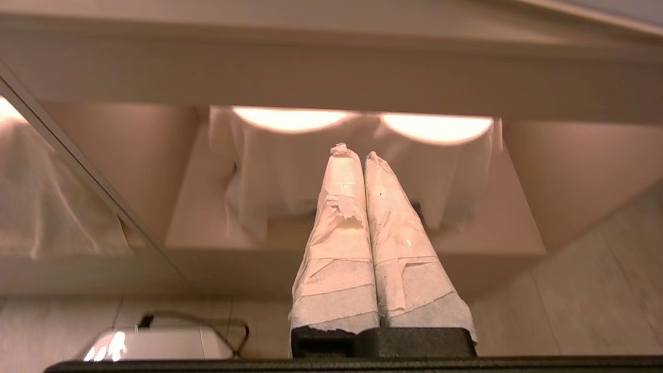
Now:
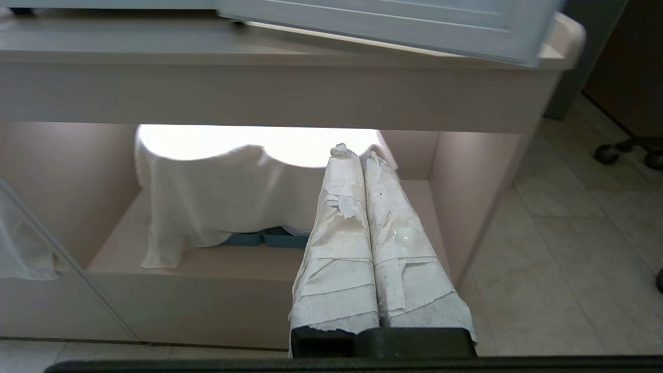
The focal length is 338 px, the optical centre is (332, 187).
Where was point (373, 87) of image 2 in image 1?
[612, 83]
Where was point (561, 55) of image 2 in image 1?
out of view
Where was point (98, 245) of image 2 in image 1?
[169, 216]
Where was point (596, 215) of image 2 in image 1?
hidden
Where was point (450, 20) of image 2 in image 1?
out of view
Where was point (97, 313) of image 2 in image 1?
[163, 277]
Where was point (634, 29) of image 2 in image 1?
out of view
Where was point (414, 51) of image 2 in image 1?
out of view
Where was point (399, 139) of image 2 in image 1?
hidden
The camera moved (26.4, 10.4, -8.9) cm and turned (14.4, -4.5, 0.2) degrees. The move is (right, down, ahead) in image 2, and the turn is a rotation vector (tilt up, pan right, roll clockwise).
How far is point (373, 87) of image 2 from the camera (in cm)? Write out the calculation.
Match in image 1: (612, 83)
Lens distortion: small
Without the rotation = (612, 83) rotated by (-14.4, 4.5, -0.2) degrees = (645, 166)
Shift in x = 645 − 373 = 272 px
Pixels from centre = 645 − 332 = 313 px
Depth = (focal length × move right − pixels from centre × move ahead) ÷ shift = (338 × 26.4 − 313 × (-8.9)) ÷ 272 = (8923.2 − (-2785.7)) ÷ 272 = 11708.9 ÷ 272 = 43.0 cm
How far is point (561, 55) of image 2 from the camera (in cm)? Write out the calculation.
Match in image 1: out of view, so can't triangulate
Estimated depth ≈ 38.9 cm
